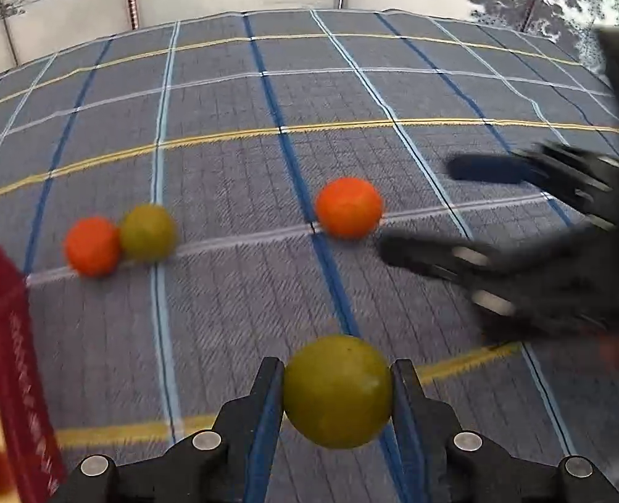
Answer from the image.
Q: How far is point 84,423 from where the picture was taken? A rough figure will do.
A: approx. 0.16 meters
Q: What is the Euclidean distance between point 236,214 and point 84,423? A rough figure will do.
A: approx. 0.16 meters
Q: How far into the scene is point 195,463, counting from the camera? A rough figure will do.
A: approx. 0.07 meters
